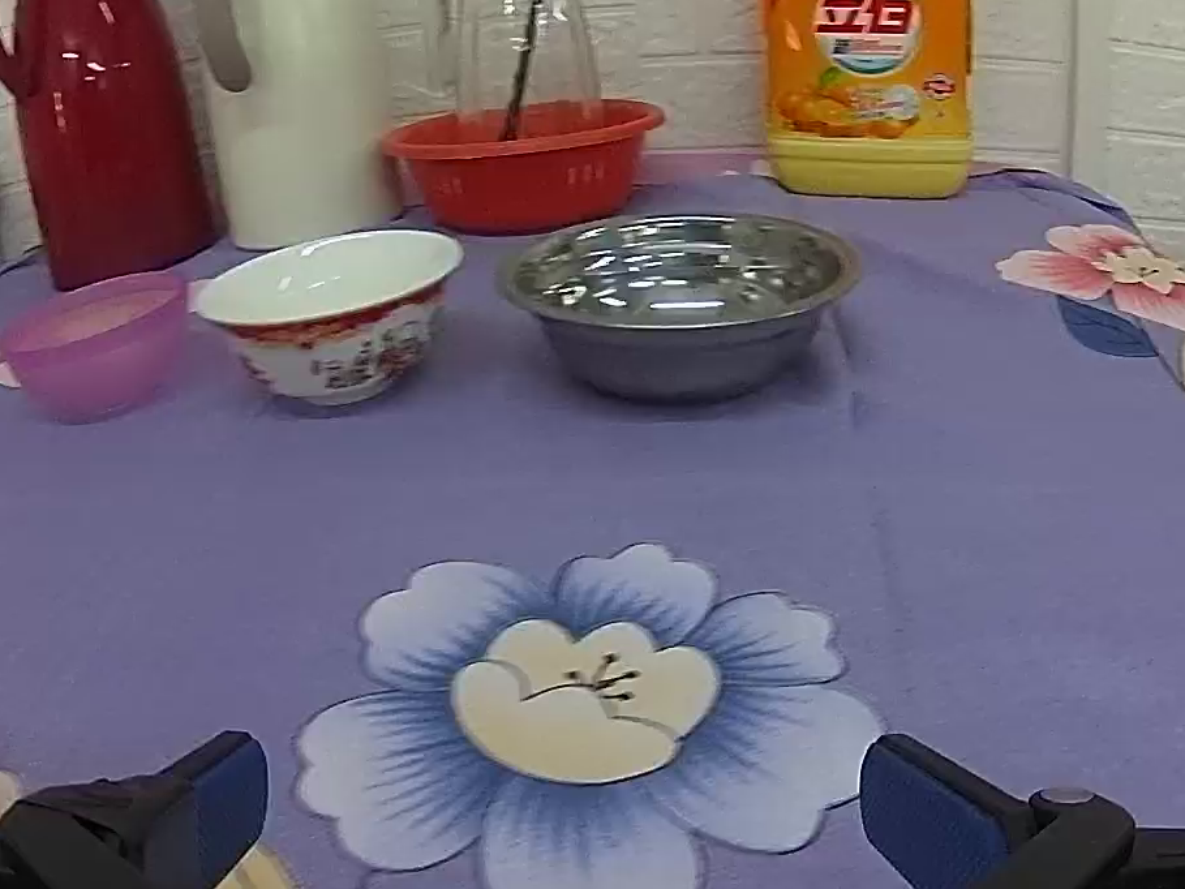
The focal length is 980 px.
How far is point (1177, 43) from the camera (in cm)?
62.3
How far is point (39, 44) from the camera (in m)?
0.56
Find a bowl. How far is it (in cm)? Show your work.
Pixel: (668, 330)
Edges: (523, 308), (827, 308)
Size in pixels = 827 - 523 = 304 px
Actual size ≈ 10.9 cm
Depth = focal length × actual size / size in pixels = 980 × 10.9 / 304 = 35.1 cm
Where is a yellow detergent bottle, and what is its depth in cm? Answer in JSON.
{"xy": [870, 35], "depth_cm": 56.4}
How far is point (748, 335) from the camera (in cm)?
33.3
